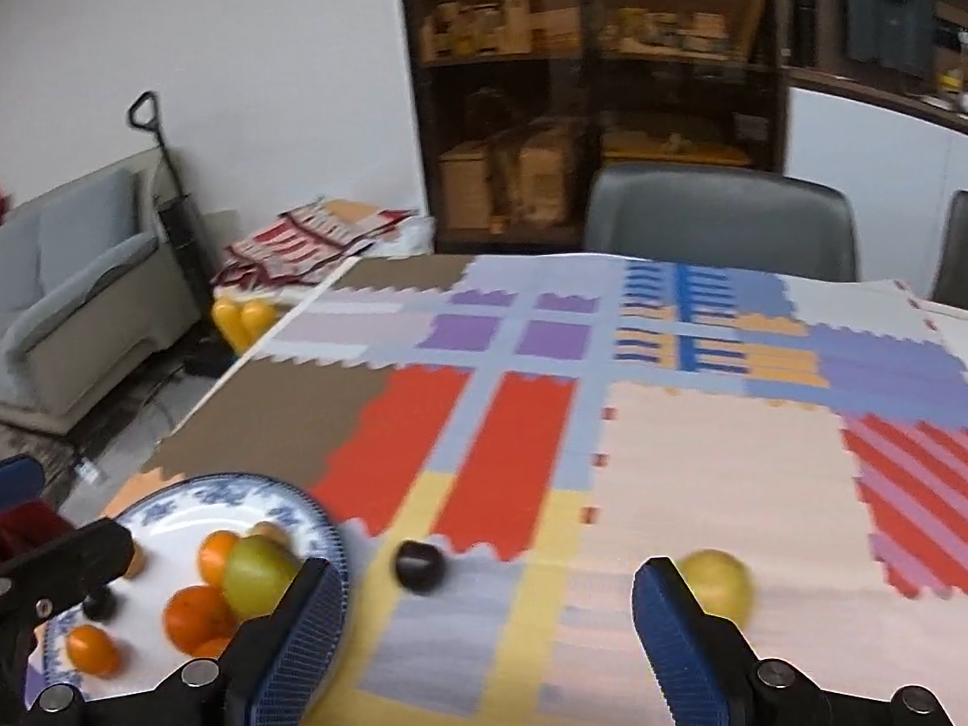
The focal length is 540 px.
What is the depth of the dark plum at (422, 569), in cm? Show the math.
Physical size ≈ 3.0 cm
Edges: (393, 554), (444, 580)
Apparent size = sqrt((444 - 393)^2 + (580 - 554)^2) = 57 px
Distance from the camera = focal length * physical size / apparent size = 540 * 3.0 / 57 = 28.4 cm
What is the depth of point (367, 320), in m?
0.538
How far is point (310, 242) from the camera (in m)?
1.393
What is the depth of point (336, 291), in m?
0.613
